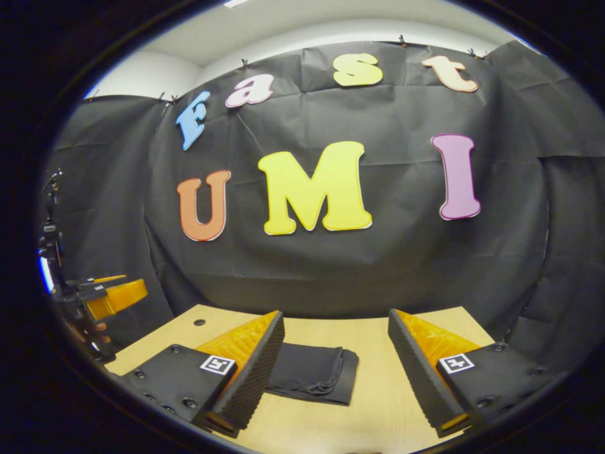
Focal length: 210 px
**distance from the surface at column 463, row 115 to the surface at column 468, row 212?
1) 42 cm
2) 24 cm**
1

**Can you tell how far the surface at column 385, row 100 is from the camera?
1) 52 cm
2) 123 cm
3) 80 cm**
1

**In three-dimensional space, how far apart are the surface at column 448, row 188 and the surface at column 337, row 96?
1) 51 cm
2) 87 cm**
1

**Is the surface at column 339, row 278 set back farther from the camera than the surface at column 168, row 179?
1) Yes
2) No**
2

